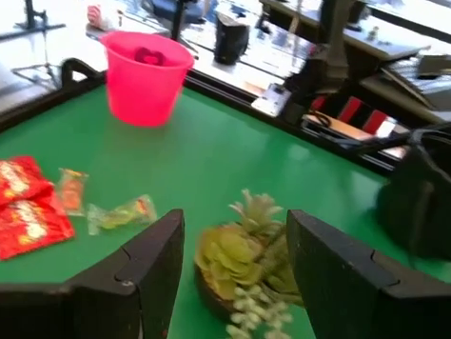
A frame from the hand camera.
In the real scene, the small potted succulent seen at column 243, row 262 and the bucket seen at column 155, row 81 are separated by 12 in, point to point.
The bucket seen at column 155, row 81 measures 5 in across.
The z-distance from the camera to the bucket seen at column 155, row 81 is 18 in.
